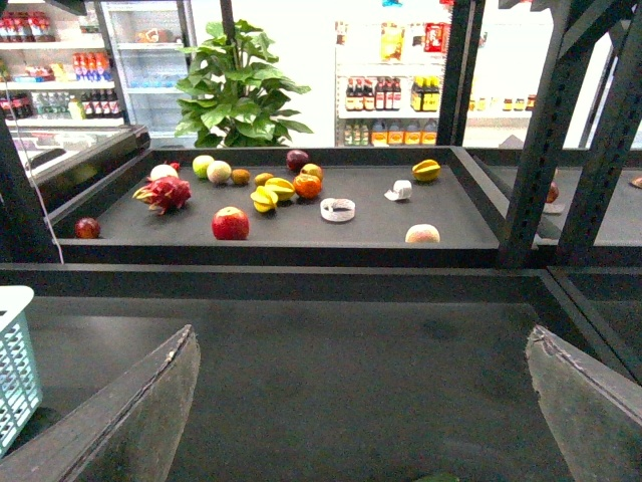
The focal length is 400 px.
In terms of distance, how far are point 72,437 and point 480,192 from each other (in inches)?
47.86

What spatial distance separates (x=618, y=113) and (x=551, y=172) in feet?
0.440

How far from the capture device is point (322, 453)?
0.545 m

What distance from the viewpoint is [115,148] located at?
4.414 ft

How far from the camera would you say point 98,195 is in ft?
3.931

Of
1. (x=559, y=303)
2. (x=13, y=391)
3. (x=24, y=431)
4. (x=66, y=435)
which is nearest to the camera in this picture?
(x=66, y=435)

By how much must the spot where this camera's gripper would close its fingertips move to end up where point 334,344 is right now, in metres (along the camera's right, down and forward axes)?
(0.016, 0.156, 0.618)

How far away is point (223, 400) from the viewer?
62.3cm

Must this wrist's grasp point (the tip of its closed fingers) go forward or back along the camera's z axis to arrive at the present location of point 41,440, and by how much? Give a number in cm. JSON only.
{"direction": "back", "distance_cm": 3.9}

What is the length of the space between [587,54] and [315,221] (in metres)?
0.706

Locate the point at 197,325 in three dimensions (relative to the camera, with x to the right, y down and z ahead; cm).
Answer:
(-24.0, 15.5, 77.0)

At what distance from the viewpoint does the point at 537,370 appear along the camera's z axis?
0.304ft

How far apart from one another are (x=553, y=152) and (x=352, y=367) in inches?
20.31

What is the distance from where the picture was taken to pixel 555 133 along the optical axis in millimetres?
683

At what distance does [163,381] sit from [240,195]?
1.266 m

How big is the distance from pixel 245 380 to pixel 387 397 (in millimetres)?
231

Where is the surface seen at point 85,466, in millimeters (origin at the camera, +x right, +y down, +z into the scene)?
(-36, 33, 60)

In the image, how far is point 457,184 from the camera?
134.2cm

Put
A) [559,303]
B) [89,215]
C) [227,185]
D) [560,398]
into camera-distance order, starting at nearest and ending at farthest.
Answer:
[560,398], [559,303], [89,215], [227,185]

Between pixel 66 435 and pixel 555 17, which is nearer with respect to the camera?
pixel 66 435

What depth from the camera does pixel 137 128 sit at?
1.523 m

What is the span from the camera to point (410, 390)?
0.630m

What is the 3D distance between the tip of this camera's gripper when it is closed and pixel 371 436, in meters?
0.531

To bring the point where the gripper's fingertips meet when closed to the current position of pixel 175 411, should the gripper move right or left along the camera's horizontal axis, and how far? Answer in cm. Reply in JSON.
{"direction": "left", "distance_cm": 3.9}

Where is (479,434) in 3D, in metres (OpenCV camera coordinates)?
(0.224, 0.267, 0.561)

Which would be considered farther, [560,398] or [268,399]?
[268,399]
